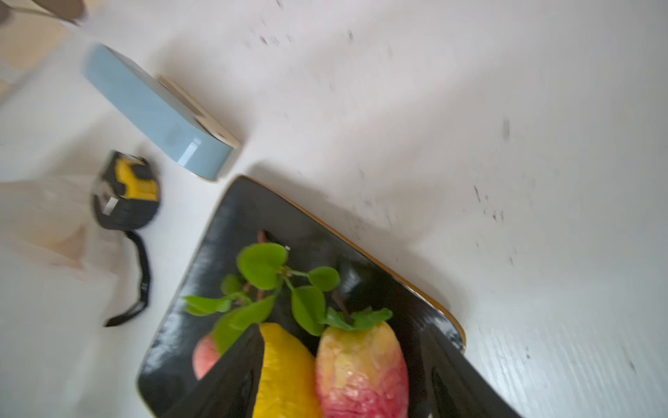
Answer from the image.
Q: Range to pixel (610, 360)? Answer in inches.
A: approximately 5.1 inches
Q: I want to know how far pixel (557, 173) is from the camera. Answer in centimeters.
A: approximately 14.6 centimeters
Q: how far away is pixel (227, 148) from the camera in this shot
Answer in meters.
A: approximately 0.205 meters
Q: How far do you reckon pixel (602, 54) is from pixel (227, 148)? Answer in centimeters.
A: approximately 27.3 centimeters
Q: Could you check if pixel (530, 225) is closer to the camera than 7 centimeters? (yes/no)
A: no
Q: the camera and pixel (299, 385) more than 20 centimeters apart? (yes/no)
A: no
